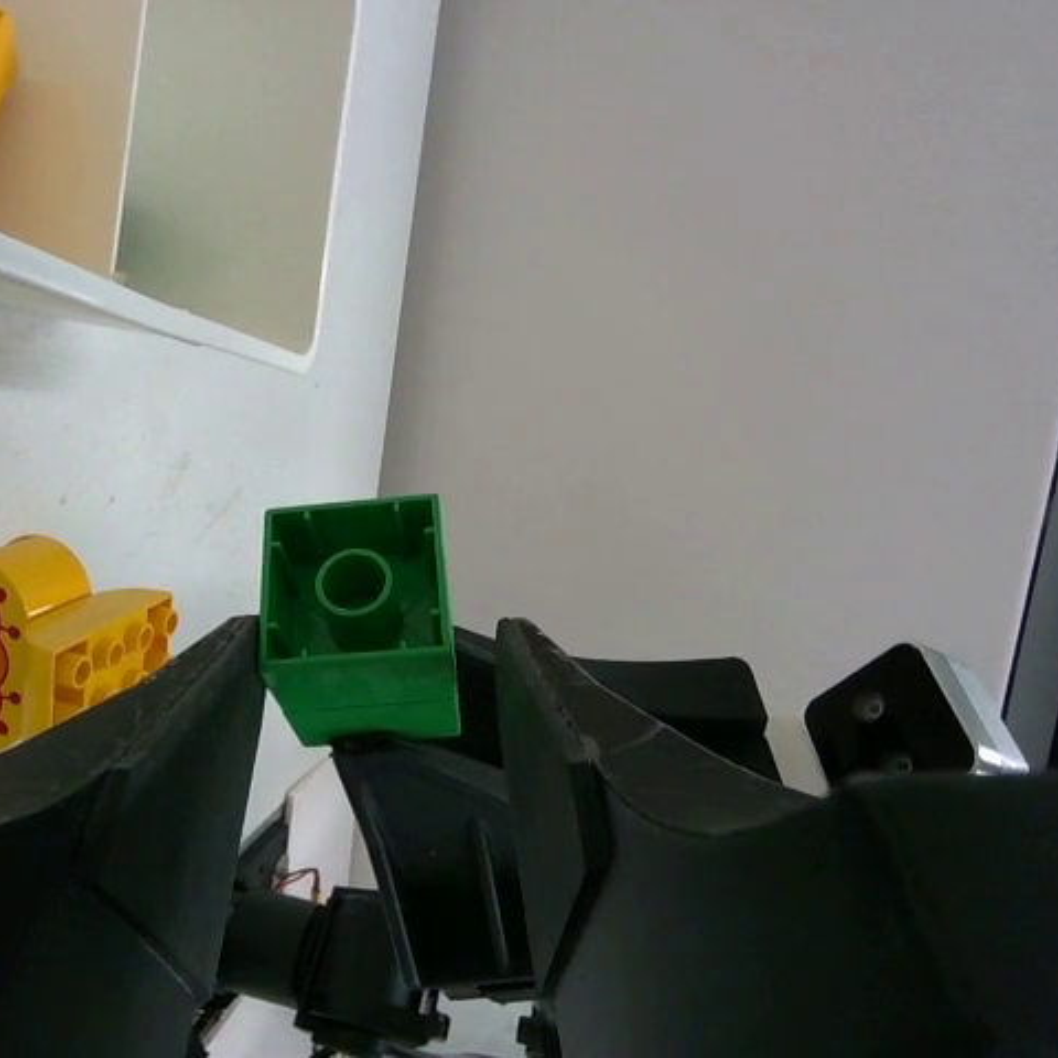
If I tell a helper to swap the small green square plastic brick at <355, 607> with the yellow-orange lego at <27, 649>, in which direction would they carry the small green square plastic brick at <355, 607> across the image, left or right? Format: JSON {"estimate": "left"}
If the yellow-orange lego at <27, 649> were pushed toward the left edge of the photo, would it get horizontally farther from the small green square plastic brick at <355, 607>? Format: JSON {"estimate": "yes"}
